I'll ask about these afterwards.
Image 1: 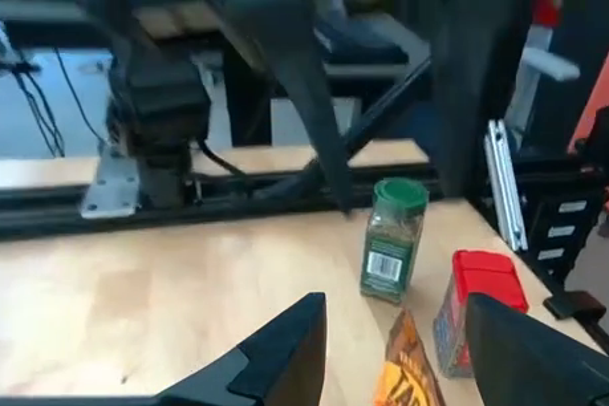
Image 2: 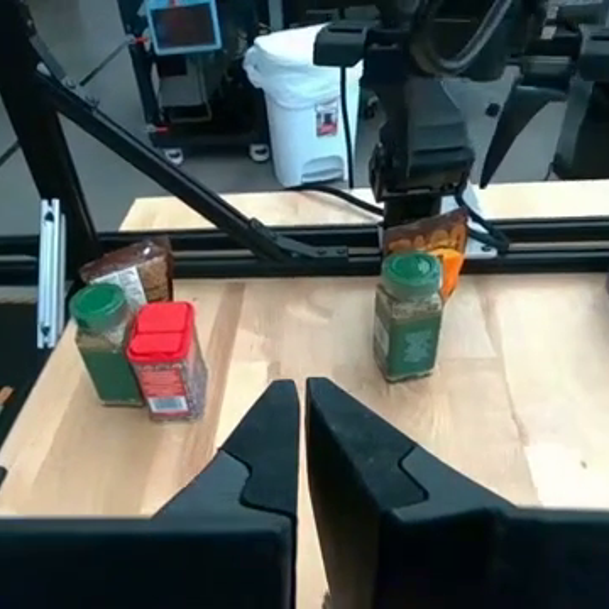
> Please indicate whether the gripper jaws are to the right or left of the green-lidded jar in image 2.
left
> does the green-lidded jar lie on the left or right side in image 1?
right
